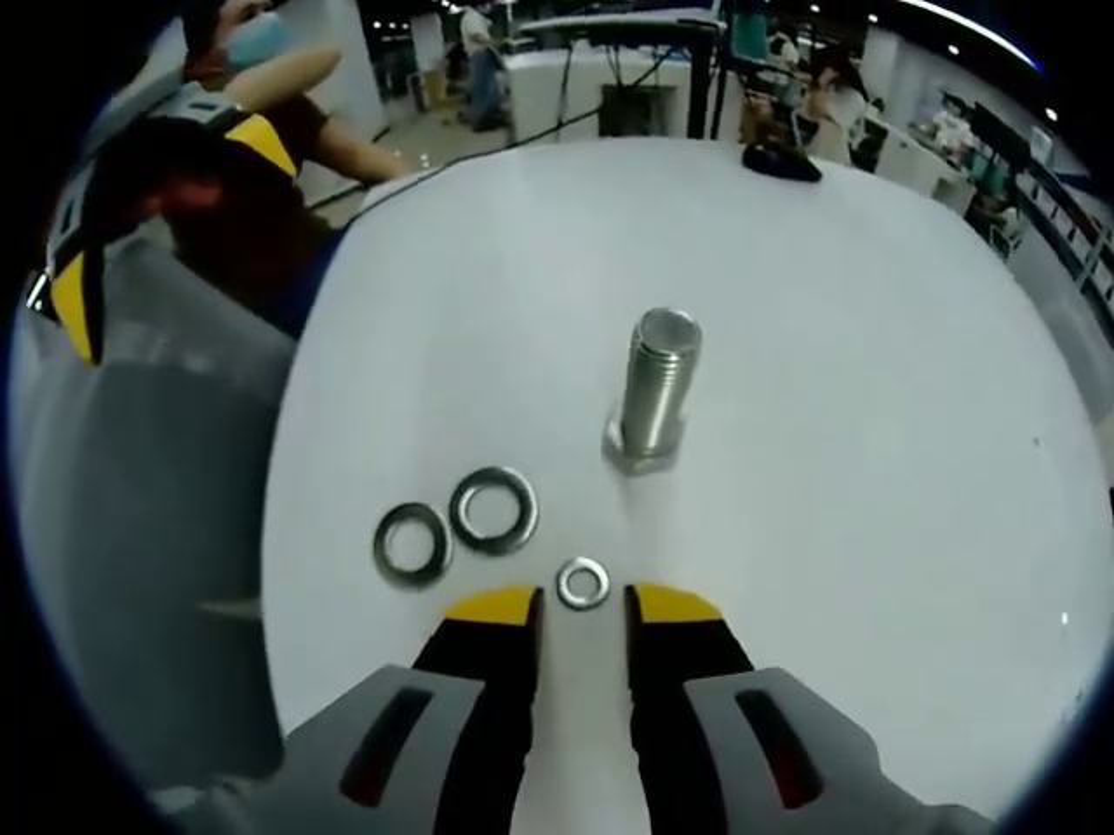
the bolt est. width:
2 centimeters
the small washer depth estimate:
13 centimeters
estimated 3D distance, the small washer at x=582, y=583 to the bolt at x=653, y=394:
7 centimeters
depth to the large washers:
14 centimeters
